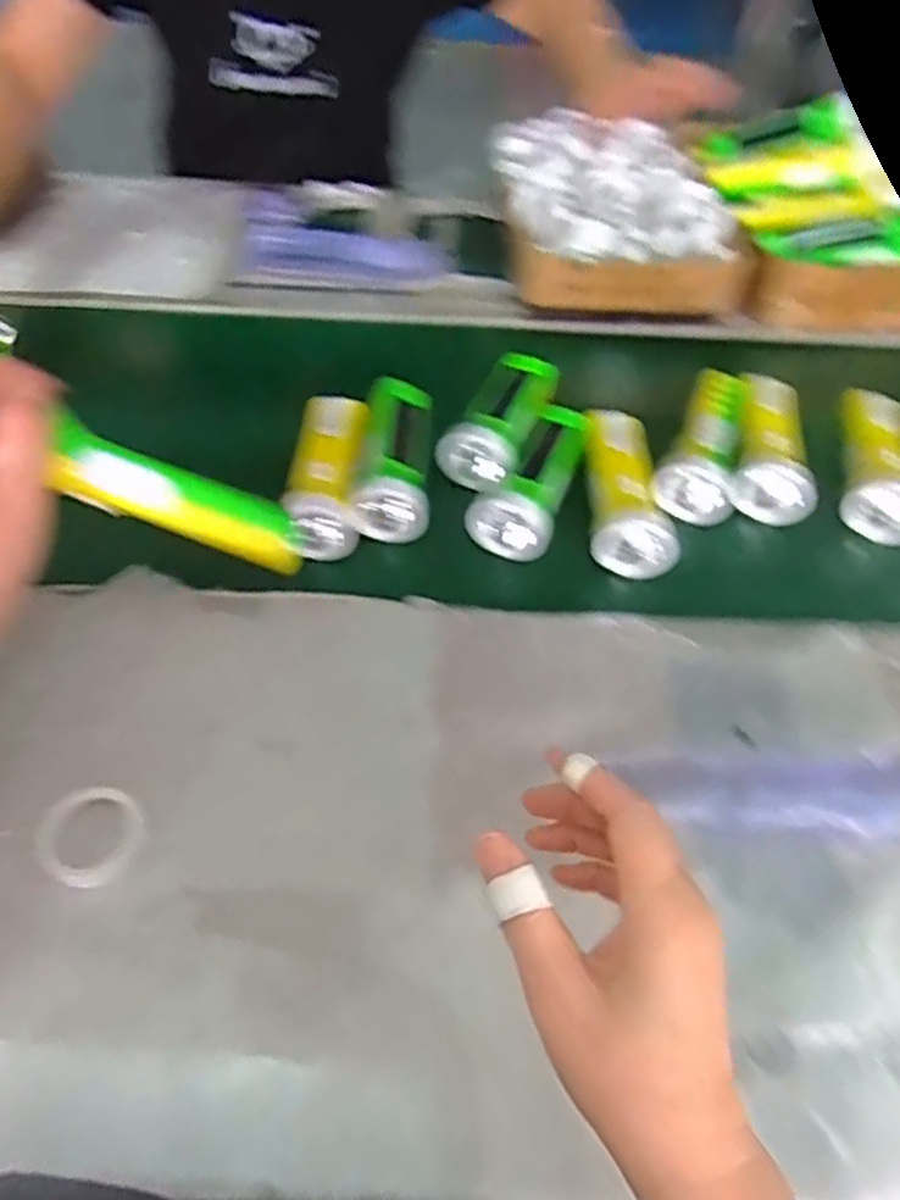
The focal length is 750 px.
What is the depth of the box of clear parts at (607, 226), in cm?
78.9
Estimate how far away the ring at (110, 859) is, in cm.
42.7
